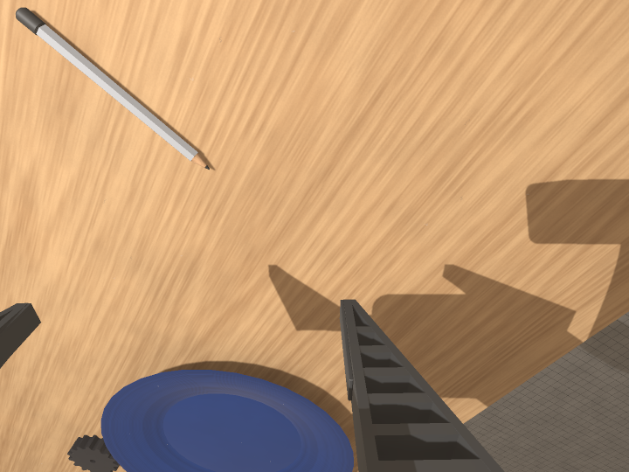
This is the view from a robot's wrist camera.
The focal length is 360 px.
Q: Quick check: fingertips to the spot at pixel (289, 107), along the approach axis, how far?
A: Looks like 0.107 m.
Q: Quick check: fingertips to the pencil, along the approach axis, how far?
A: Looks like 0.108 m.
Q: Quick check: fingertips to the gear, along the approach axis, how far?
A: Looks like 0.109 m.
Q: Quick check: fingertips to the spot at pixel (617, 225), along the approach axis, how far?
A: Looks like 0.090 m.
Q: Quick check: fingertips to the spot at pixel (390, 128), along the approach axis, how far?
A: Looks like 0.102 m.
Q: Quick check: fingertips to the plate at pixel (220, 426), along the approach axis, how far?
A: Looks like 0.106 m.
